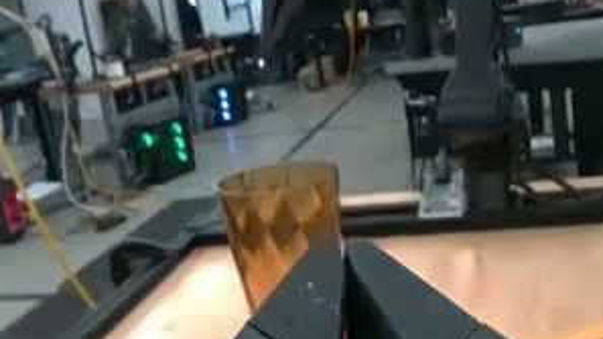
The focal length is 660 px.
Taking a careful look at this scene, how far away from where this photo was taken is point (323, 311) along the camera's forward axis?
0.079 m

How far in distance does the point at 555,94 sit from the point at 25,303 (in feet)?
8.826

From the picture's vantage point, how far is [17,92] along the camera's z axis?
4137 millimetres

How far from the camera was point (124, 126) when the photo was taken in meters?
4.647

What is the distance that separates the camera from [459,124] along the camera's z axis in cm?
73.6

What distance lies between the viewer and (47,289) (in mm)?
3152

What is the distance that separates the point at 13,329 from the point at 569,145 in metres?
2.455

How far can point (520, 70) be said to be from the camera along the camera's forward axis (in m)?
1.069

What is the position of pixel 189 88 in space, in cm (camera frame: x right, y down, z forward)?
(-97.3, -70.3, 566.7)

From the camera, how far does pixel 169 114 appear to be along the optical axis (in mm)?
5053

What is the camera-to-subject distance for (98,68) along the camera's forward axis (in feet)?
15.832

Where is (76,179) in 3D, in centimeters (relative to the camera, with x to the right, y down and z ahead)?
(-158.2, 7.0, 455.3)

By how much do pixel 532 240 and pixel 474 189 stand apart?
0.096 m

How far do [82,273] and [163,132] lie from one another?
5.683 ft

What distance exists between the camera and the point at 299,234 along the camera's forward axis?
0.460 meters

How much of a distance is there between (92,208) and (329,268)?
4.353 meters

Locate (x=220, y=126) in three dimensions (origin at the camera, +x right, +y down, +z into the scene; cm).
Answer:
(-75.2, -39.1, 601.8)
